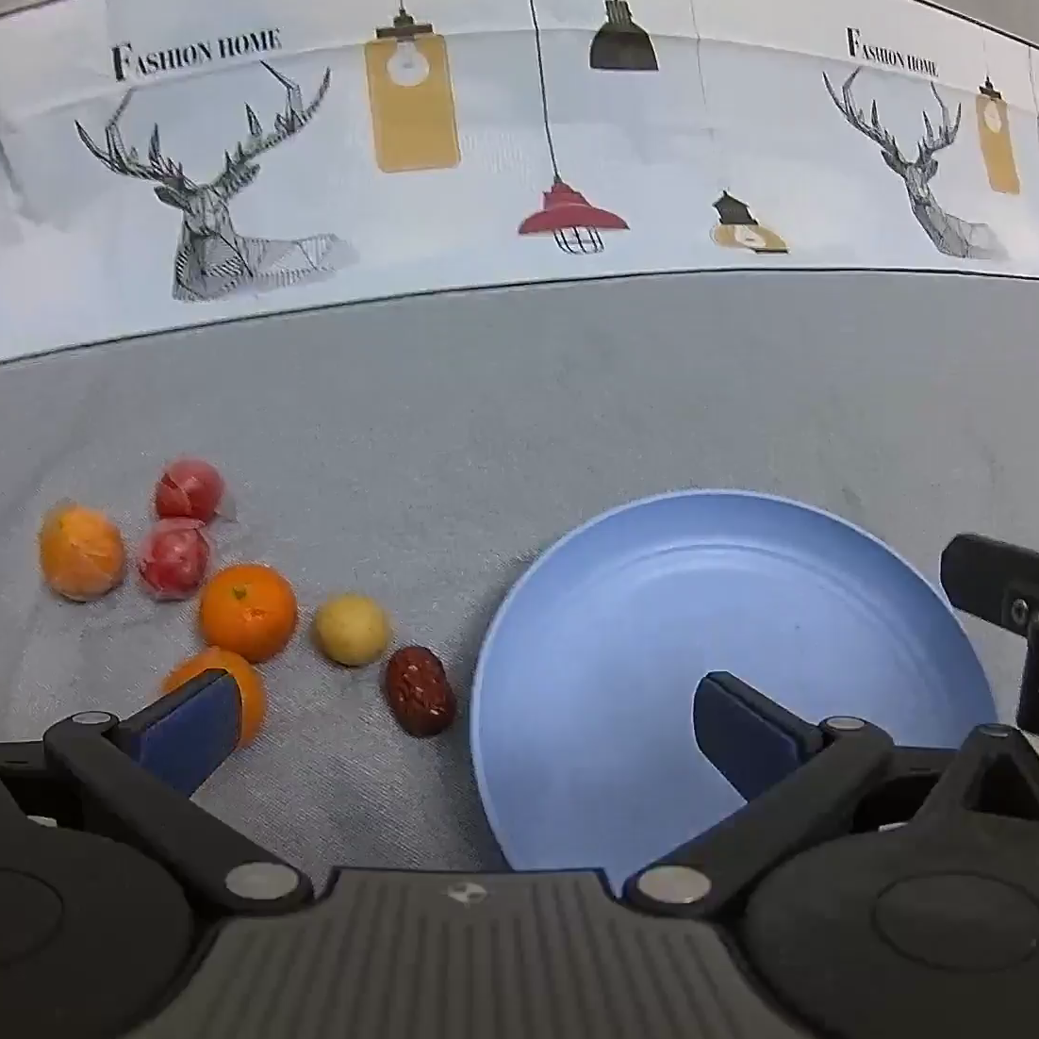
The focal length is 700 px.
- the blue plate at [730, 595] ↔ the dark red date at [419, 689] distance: 0.130 meters
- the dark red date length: 0.034 meters
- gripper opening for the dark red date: 0.023 meters
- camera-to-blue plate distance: 0.271 meters
